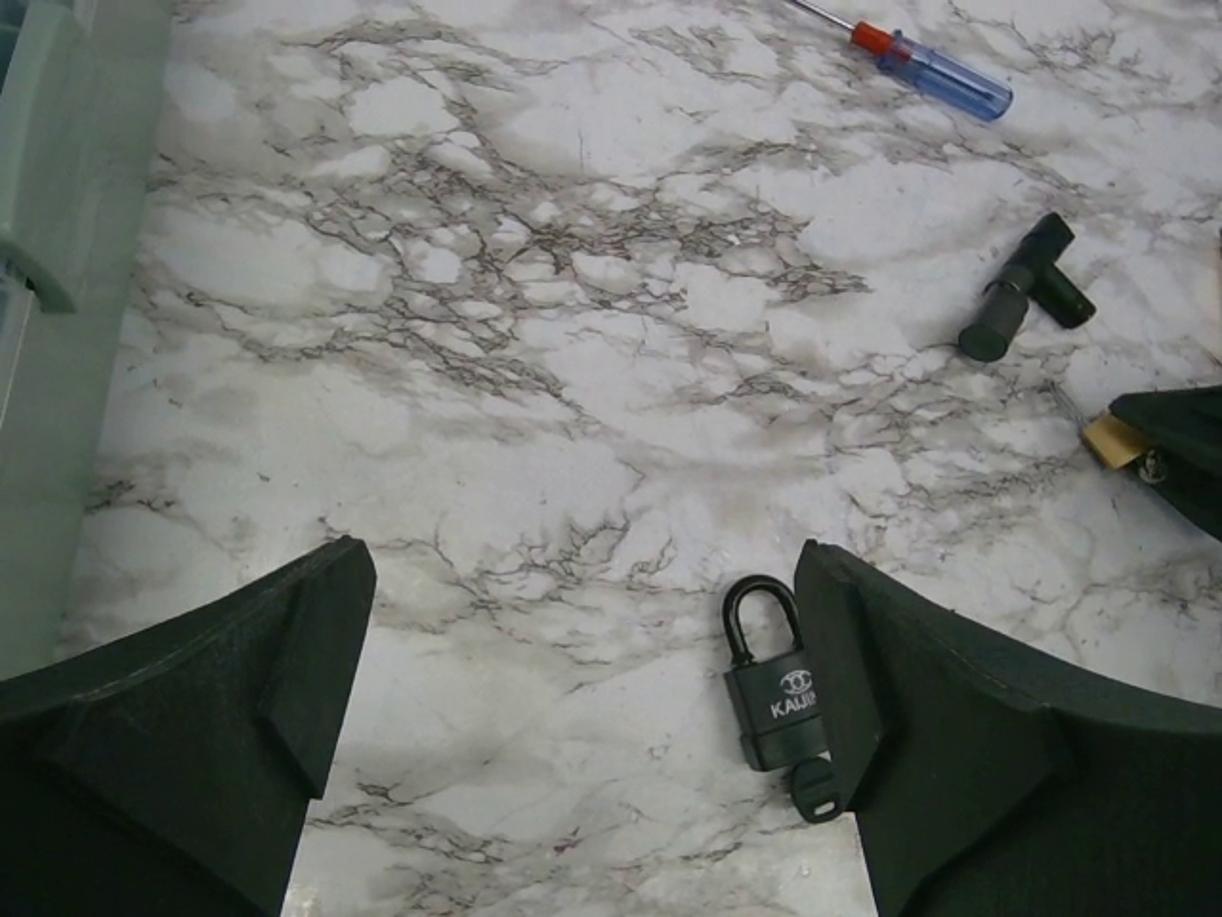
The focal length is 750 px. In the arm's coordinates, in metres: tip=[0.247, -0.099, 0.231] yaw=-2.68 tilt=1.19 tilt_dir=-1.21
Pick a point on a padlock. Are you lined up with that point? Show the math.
Padlock: pixel (774, 698)
Going straight down, the gripper lands at: (493, 644)
Offset right in the image ≈ 0.129 m
Offset up in the image ≈ -0.024 m
Image right, in the arm's axes = (cos(yaw), sin(yaw)) = (cos(-2.68), sin(-2.68)) = (-0.895, -0.445)
Image up, in the arm's axes = (-sin(yaw), cos(yaw)) = (0.445, -0.895)
Move = offset right * image right + offset up * image up = 0.129 * (-0.895, -0.445) + (-0.024) * (0.445, -0.895) = (-0.126, -0.036) m
New position = tip + move = (0.247, -0.099) + (-0.126, -0.036) = (0.121, -0.135) m
Length of the move = sqrt((-0.126)^2 + (-0.036)^2) = 0.131 m
Lined up (within 0.02 m)? 0.131 >= 0.02, so no
